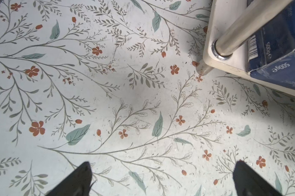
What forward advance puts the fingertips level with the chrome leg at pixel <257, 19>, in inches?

3

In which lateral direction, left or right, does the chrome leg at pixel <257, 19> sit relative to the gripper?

right

